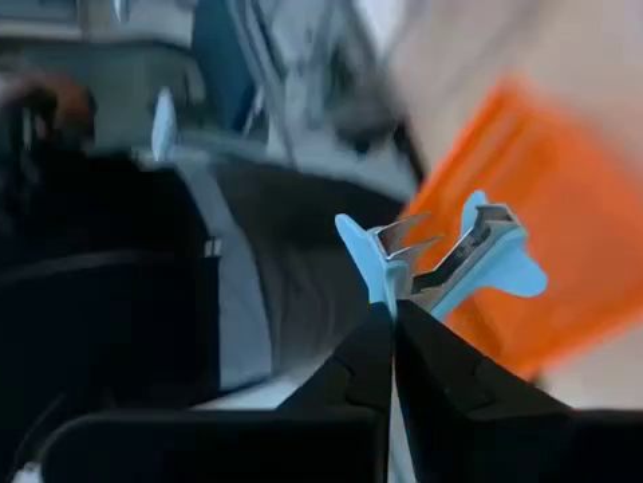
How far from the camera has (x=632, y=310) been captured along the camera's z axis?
15.8 cm

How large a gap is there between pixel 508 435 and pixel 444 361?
0.087 feet

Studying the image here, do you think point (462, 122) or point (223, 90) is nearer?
point (462, 122)

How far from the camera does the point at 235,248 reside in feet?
2.120

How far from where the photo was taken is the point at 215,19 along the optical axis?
1394 millimetres

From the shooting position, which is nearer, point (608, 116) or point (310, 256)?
point (608, 116)

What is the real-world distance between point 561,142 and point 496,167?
0.036 metres

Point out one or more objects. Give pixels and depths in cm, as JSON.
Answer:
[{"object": "light blue stapler remover", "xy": [446, 262], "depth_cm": 12.7}]

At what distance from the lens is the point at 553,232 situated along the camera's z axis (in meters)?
0.235

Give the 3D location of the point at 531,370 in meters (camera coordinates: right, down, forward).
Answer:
(0.104, 0.064, 0.208)

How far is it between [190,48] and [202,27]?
0.171 m

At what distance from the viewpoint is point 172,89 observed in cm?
161.9

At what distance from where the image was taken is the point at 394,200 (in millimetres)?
347

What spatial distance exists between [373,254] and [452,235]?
183mm

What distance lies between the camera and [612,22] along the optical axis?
19.1 cm

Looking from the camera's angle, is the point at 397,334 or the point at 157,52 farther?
the point at 157,52

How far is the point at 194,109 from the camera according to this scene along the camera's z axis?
1.561 m

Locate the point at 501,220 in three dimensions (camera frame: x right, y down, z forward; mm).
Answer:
(51, -6, 120)
